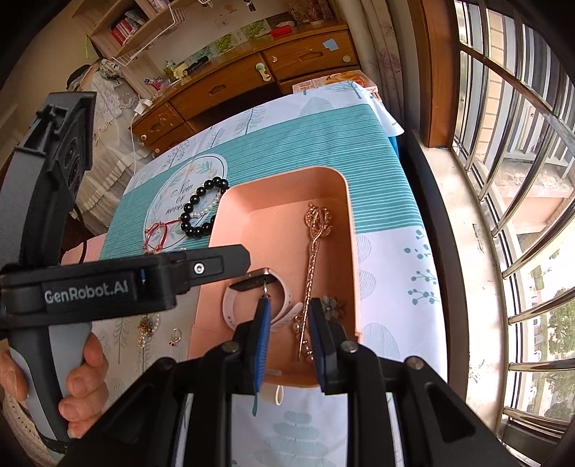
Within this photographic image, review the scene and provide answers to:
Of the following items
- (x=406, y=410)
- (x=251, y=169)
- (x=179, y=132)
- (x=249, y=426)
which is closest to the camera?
(x=406, y=410)

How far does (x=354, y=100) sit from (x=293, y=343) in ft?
1.187

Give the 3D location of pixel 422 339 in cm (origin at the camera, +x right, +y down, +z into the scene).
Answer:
(10.4, 7.1, 13.7)

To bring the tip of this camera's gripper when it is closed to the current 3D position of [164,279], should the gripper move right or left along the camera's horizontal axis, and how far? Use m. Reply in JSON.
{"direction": "left", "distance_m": 0.042}

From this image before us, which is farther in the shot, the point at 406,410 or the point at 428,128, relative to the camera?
the point at 428,128

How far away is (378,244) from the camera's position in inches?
7.26

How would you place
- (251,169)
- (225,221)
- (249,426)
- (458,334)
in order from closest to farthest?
(249,426)
(225,221)
(251,169)
(458,334)

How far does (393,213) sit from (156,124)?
1195 mm

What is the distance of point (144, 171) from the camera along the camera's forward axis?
506 mm

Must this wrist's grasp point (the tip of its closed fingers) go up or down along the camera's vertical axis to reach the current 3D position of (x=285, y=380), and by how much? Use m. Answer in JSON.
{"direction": "down", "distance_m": 0.051}

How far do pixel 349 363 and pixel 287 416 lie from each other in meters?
0.129

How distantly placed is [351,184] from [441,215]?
52.9cm

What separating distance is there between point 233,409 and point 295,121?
39.6cm

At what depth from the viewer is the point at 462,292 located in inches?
16.50

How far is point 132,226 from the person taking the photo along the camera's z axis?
0.387m

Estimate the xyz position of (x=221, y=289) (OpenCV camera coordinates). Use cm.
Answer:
(-6.4, 3.9, 20.0)

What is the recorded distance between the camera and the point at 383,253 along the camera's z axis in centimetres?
17.9

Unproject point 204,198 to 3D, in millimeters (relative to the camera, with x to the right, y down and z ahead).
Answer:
(-127, -75, 310)

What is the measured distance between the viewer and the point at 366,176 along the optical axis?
0.721ft

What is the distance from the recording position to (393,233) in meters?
0.183

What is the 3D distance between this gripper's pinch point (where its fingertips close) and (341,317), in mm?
58

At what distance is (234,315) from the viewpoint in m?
0.202

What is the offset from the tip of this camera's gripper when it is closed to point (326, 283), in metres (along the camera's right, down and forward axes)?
(0.032, -0.005, 0.056)

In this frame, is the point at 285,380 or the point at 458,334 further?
the point at 458,334

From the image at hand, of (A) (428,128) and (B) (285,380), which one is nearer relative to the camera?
(B) (285,380)

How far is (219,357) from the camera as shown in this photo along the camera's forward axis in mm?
71

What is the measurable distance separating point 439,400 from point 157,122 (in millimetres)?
1281
